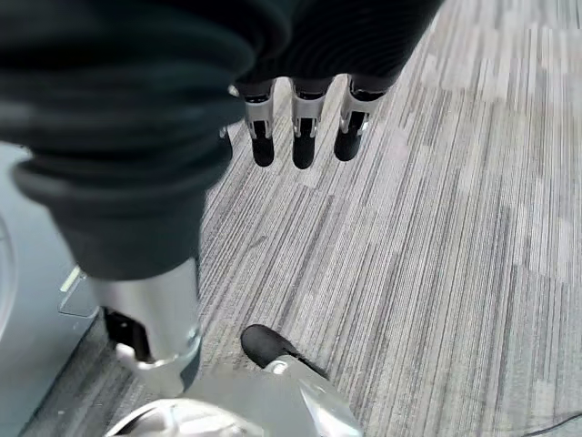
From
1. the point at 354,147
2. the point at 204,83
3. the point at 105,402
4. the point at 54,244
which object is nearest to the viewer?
the point at 204,83

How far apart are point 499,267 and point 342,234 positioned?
338 millimetres

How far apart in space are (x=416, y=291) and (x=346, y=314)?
157 millimetres

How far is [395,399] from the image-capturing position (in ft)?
1.72

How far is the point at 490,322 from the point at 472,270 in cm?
10.6

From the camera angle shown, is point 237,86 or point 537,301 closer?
point 237,86

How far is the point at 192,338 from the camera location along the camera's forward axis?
0.07 metres

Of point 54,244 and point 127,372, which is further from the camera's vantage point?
point 127,372

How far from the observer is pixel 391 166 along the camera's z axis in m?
0.70

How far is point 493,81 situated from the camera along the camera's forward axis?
80.3 cm

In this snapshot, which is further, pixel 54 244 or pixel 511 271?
pixel 511 271

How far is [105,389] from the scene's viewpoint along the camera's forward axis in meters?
0.53

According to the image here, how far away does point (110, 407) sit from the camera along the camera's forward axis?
0.52 meters

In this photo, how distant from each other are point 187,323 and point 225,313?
52.8cm

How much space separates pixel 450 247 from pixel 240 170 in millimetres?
505

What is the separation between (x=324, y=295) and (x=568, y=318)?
0.50 metres

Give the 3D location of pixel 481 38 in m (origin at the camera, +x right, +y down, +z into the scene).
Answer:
(0.623, -0.585, 0.859)

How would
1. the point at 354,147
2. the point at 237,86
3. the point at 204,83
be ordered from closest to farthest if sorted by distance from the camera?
the point at 204,83 < the point at 237,86 < the point at 354,147

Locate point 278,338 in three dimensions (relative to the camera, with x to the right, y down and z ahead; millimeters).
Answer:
(6, 203, 552)

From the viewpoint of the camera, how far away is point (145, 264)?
0.187ft

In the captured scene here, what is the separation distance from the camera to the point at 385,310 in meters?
0.58

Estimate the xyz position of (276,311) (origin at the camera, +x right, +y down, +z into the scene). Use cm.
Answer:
(0.2, 15.9, 57.6)

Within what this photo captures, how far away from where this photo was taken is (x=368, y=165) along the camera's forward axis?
0.70 metres
